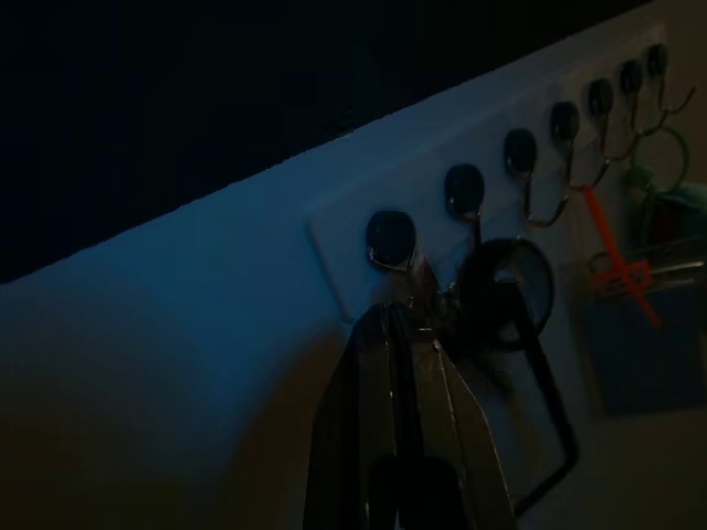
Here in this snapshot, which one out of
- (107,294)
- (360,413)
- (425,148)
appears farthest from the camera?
(425,148)

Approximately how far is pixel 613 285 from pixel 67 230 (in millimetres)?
228

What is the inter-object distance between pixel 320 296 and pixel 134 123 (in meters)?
0.065

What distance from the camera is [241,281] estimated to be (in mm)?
114

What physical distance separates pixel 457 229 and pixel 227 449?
0.105m

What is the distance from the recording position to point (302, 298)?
0.406ft

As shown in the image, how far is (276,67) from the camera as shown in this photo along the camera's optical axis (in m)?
0.126

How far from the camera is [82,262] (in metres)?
0.097

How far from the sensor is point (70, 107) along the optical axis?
0.099 metres

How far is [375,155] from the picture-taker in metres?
0.141

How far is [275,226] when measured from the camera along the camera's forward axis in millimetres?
120

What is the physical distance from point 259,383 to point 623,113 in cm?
24.3

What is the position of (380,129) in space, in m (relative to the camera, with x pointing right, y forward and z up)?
(0.008, 0.143, 0.043)

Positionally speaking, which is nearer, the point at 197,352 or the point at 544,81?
the point at 197,352

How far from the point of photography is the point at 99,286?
9.8cm

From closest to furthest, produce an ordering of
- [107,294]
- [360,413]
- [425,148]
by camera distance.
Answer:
[360,413], [107,294], [425,148]

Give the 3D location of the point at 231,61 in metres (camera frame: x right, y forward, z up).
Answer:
(-0.033, 0.119, 0.054)

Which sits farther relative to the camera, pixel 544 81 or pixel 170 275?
pixel 544 81

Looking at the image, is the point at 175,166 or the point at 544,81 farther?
the point at 544,81

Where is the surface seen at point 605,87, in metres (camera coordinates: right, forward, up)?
(0.127, 0.223, 0.089)

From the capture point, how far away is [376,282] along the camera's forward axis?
0.138 metres

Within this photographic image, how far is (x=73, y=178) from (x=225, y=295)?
0.141 feet
